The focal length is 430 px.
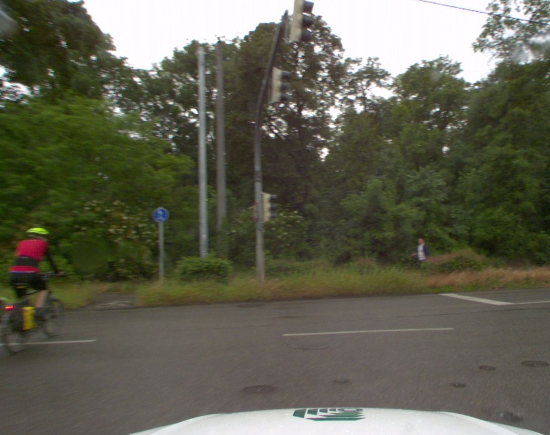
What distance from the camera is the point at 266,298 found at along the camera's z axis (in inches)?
493

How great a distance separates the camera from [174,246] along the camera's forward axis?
21945 millimetres

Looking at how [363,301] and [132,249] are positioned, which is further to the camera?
[132,249]

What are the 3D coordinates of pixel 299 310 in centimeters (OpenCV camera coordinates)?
(63, 222, 1023)

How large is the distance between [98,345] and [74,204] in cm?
1328

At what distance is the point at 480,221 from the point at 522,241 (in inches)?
92.5

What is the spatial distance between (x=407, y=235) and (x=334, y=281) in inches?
345

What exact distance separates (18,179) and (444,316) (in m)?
16.0

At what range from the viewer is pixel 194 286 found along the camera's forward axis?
41.1 ft

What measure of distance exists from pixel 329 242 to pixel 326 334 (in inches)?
540

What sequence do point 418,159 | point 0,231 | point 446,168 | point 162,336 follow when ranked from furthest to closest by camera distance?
point 418,159 → point 446,168 → point 0,231 → point 162,336

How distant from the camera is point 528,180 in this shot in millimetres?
19846

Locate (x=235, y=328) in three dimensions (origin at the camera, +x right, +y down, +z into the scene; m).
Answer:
(-0.69, 2.05, 7.97)

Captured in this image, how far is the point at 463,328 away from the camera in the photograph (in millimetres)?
7103

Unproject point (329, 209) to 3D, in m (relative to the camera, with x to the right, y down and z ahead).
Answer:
(3.16, -0.42, 23.84)

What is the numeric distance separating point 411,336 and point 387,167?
26.6 m

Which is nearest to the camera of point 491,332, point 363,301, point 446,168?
point 491,332

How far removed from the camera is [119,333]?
7.80 meters

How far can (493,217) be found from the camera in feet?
67.5

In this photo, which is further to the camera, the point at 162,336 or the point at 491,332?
the point at 162,336

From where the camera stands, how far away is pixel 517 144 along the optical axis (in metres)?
20.9

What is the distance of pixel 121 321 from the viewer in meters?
9.54

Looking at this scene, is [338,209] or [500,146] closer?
[500,146]
